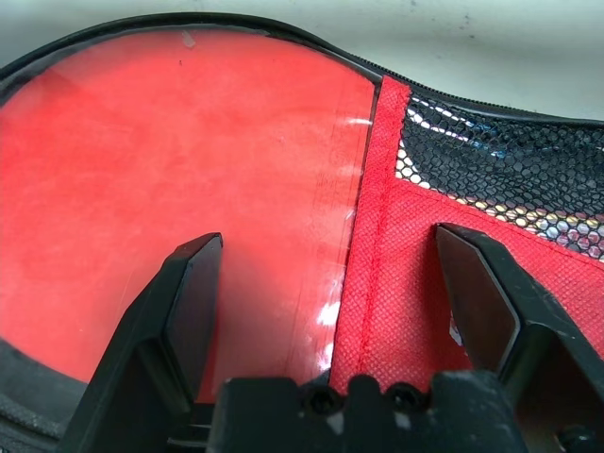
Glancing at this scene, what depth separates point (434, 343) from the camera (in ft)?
0.387

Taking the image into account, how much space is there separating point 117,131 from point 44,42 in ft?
0.200

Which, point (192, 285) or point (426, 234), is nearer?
point (192, 285)

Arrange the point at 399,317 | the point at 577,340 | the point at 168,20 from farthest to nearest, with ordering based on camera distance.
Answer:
1. the point at 168,20
2. the point at 399,317
3. the point at 577,340

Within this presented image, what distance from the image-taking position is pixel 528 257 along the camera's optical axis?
13.0 centimetres

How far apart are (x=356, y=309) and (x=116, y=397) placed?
75mm

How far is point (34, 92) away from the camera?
0.487 feet

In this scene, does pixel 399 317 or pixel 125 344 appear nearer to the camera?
pixel 125 344

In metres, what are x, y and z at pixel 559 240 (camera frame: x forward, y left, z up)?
(0.133, -0.092, -0.004)

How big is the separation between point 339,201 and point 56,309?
0.333 ft

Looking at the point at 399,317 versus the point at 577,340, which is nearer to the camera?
the point at 577,340

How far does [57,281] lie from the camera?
12.2 cm

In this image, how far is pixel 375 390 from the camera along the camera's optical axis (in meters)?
0.062

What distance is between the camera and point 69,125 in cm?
14.5

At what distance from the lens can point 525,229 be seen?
0.442 ft

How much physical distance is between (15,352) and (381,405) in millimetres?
114

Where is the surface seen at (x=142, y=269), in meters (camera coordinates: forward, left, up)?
(0.124, 0.053, -0.014)

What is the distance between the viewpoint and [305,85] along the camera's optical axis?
0.165 metres

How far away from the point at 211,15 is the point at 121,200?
3.83 inches

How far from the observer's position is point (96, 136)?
0.145 meters

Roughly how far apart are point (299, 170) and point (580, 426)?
0.111 meters

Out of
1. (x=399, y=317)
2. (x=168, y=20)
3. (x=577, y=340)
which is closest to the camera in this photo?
(x=577, y=340)

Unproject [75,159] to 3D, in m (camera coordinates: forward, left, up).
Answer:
(0.141, 0.086, 0.026)
